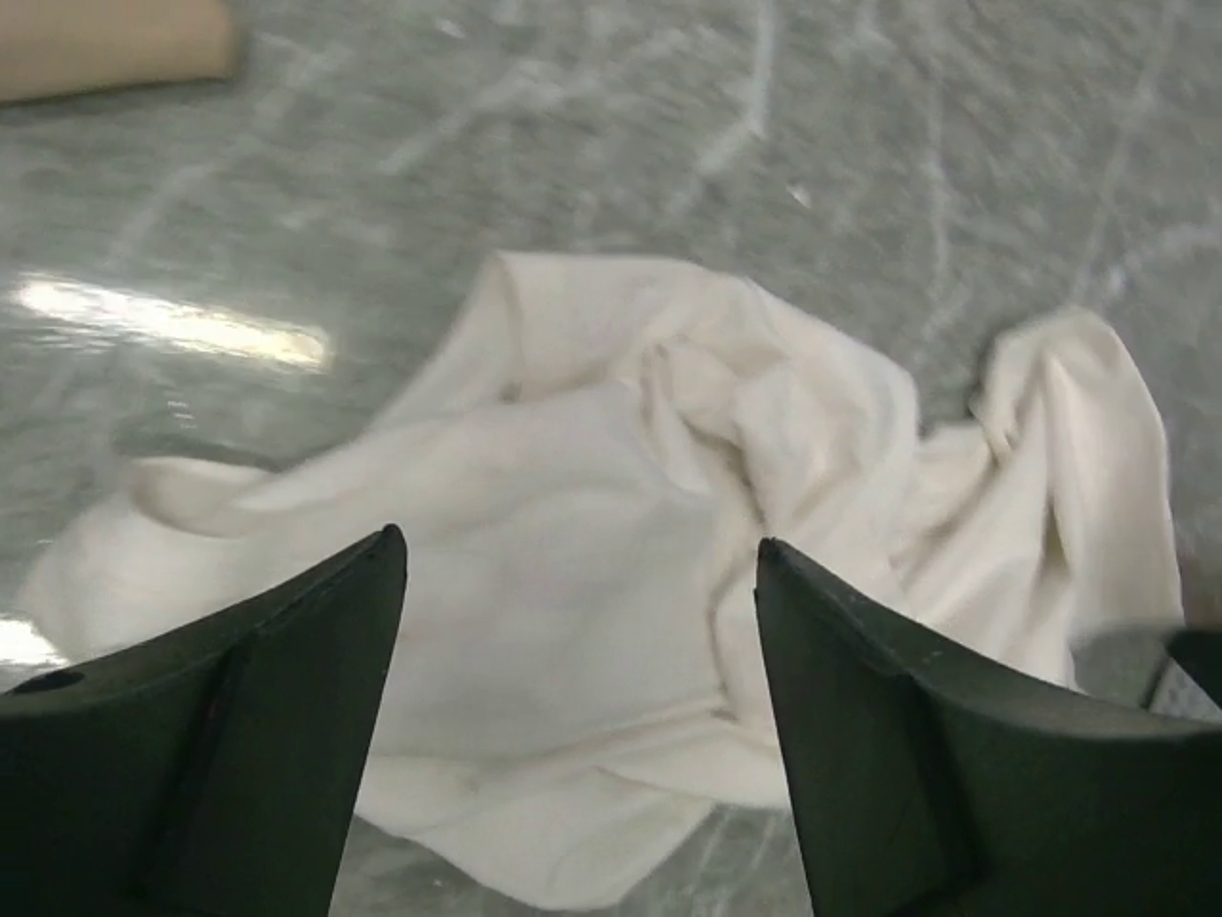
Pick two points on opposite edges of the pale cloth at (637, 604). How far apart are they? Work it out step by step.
Real size ≈ 25.6 cm
Endpoints: (479, 278), (733, 802)
Size in the image = √((733 − 479)² + (802 − 278)²) = 582 px
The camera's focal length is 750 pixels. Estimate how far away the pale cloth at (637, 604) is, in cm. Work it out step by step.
Distance = focal length × real size ÷ size in the image = 750 × 25.6 ÷ 582 = 33.0 cm
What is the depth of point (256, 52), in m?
0.276
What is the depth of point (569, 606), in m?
0.300
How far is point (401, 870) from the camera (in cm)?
30.4
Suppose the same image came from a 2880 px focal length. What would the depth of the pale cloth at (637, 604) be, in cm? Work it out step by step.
Distance = focal length × real size ÷ size in the image = 2880 × 25.6 ÷ 582 = 126.7 cm
